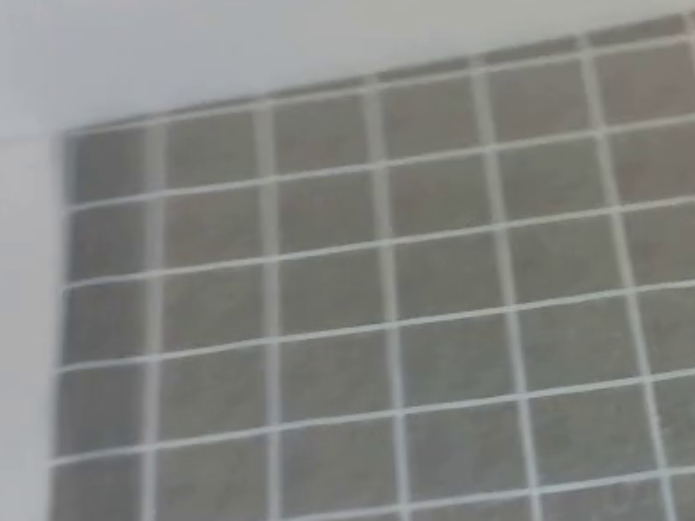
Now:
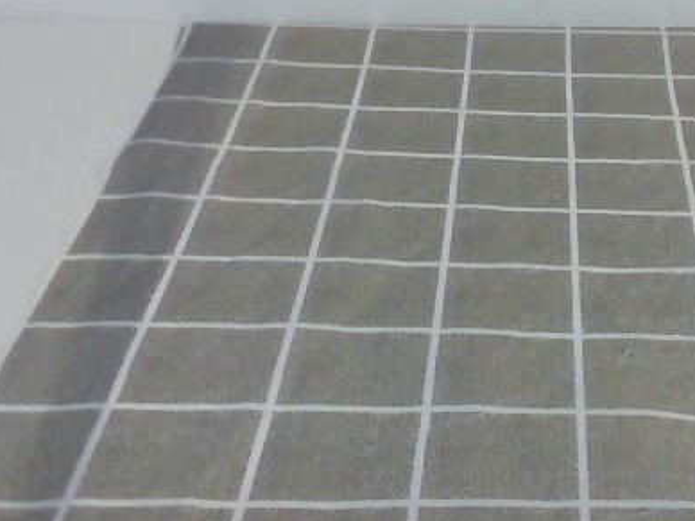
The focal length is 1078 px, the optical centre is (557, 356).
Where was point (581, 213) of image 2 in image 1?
[522, 402]
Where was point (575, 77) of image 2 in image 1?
[495, 154]
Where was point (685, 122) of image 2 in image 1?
[620, 216]
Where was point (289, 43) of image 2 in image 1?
[178, 155]
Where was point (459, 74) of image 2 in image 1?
[369, 174]
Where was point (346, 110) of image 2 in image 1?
[258, 265]
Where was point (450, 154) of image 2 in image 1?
[377, 324]
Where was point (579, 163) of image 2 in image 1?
[513, 313]
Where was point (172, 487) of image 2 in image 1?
out of view
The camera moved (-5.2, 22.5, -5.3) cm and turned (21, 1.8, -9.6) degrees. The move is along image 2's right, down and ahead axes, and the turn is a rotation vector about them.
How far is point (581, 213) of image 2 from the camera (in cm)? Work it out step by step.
Same point in image 1: (522, 402)
Lens distortion: small
Corrected for the turn = (522, 402) rotated by (-21, -1.8, 9.6) degrees = (440, 811)
Shift in y = 811 - 213 = 598 px
Pixels from centre = 811 - 356 = 455 px
Depth = (focal length · move down - pixels from centre · move ahead) / shift = (1078 · 22.5 - 455 · (-5.3)) / 598 = (24255 - (-2411.5)) / 598 = 26666.5 / 598 = 44.6 cm
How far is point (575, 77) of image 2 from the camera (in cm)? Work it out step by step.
Same point in image 1: (495, 154)
Lens distortion: small
Corrected for the turn = (495, 154) rotated by (-21, -1.8, 9.6) degrees = (462, 541)
Shift in y = 541 - 77 = 464 px
Pixels from centre = 541 - 356 = 185 px
Depth = (focal length · move down - pixels from centre · move ahead) / shift = (1078 · 22.5 - 185 · (-5.3)) / 464 = (24255 - (-980.5)) / 464 = 25235.5 / 464 = 54.4 cm
